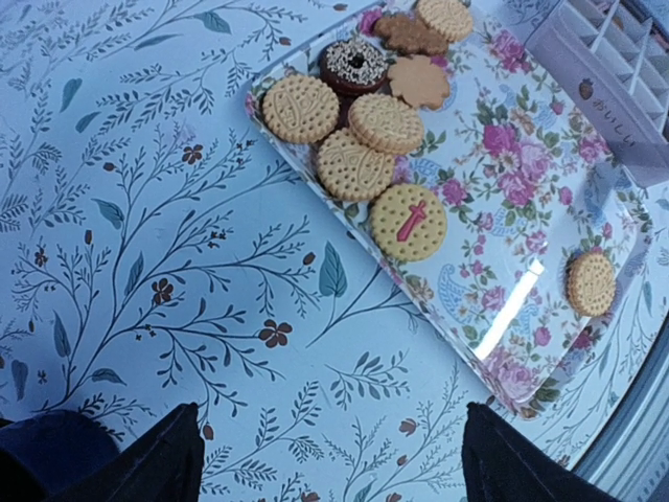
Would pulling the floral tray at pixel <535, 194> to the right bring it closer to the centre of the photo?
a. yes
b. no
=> b
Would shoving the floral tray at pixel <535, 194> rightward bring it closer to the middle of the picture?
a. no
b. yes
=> a
